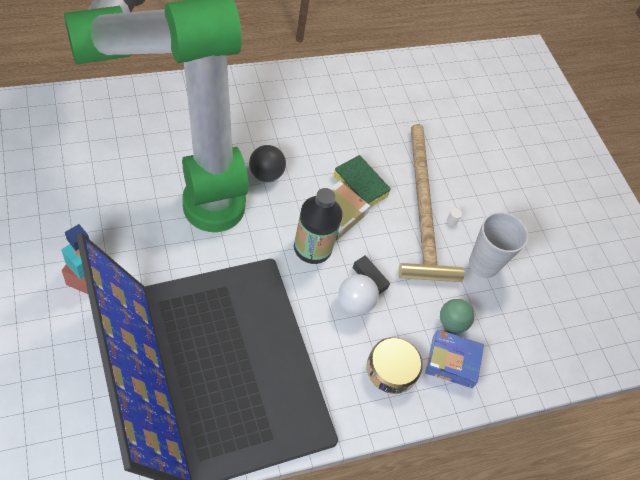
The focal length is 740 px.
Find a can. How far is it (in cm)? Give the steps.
Position in the image: (394, 365)
Edges: (382, 390), (406, 341)
Apparent size = √((406 − 382)² + (390 − 341)²) = 55 px
Actual size ≈ 8.8 cm
Depth = focal length × actual size / apparent size = 740 × 8.8 / 55 = 118.4 cm
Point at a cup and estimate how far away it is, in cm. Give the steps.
Position in the image: (502, 237)
Edges: (470, 267), (517, 219)
Apparent size = √((517 − 470)² + (267 − 219)²) = 67 px
Actual size ≈ 11.7 cm
Depth = focal length × actual size / apparent size = 740 × 11.7 / 67 = 129.2 cm
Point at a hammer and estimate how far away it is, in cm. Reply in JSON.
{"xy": [426, 222], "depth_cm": 131.3}
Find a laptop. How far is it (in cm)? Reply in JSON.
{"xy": [205, 370], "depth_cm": 112.4}
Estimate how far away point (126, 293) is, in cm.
108.4
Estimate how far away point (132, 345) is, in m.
1.020
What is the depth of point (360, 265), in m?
1.252
